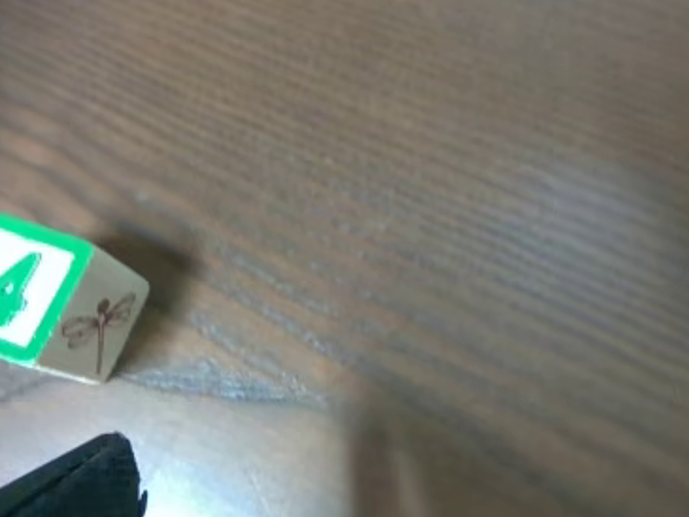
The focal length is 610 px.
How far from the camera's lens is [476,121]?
17.8cm

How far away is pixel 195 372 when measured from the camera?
165 mm

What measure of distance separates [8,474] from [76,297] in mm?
53

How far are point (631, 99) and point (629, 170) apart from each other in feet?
0.080

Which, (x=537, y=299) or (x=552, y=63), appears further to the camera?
(x=552, y=63)

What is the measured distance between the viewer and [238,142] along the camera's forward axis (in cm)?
18.7

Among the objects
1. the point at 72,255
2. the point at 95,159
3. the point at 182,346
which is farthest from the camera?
the point at 95,159

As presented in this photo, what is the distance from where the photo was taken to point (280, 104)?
0.621 feet

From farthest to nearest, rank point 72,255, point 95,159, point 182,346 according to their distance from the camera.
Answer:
point 95,159 > point 182,346 > point 72,255

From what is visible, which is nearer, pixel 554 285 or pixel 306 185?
pixel 554 285

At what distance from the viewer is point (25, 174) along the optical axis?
19.3 cm

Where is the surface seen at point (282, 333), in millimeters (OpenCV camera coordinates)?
(-16, 20, 165)

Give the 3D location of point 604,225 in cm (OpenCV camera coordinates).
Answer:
(7.2, -0.9, 16.1)

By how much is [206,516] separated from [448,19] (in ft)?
0.517

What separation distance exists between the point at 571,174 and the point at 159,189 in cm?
11.8

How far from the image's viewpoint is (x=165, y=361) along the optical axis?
0.167 m

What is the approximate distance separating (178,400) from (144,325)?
2.3cm

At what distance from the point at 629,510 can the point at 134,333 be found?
13.3 centimetres

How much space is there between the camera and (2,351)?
142 millimetres

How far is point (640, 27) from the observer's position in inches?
7.12

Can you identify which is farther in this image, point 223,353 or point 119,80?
point 119,80

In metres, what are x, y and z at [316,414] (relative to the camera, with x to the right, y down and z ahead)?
(-0.007, 0.039, 0.157)

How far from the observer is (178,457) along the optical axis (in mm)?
159
